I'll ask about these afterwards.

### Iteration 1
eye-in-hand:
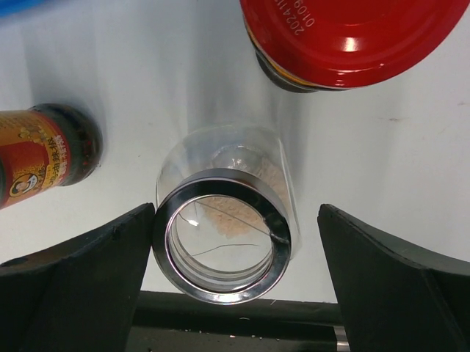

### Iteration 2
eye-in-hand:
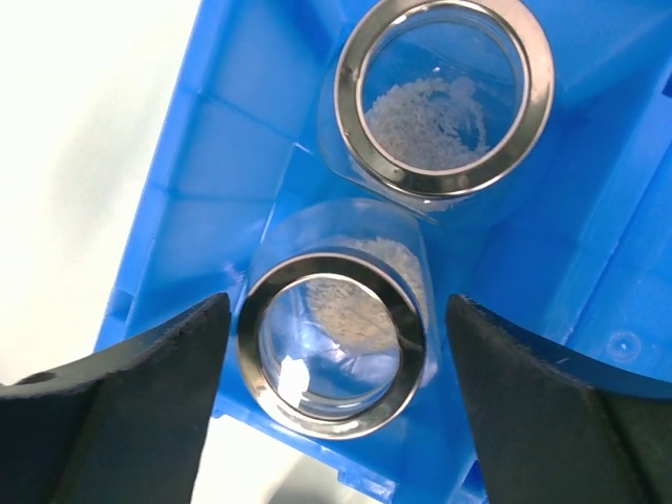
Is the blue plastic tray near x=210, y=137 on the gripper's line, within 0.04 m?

nope

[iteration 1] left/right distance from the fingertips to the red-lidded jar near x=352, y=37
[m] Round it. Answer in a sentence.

Laterally, the red-lidded jar near x=352, y=37 lies away from the gripper tips by 0.03 m to the right.

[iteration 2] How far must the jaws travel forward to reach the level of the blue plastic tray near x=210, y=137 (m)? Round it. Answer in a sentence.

Ignoring sideways offset, the blue plastic tray near x=210, y=137 is ahead of the fingertips along the gripper's pointing direction by 0.05 m.

